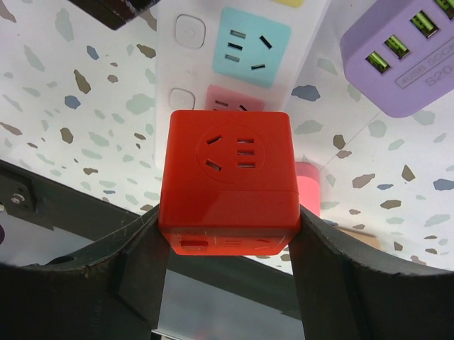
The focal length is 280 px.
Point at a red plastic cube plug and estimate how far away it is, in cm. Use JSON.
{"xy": [229, 195], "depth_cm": 11.6}
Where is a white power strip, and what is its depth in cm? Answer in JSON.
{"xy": [232, 54], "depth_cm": 14.1}
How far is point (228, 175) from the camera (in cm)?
12.0
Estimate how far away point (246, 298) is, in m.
0.448
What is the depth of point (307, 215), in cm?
11.6
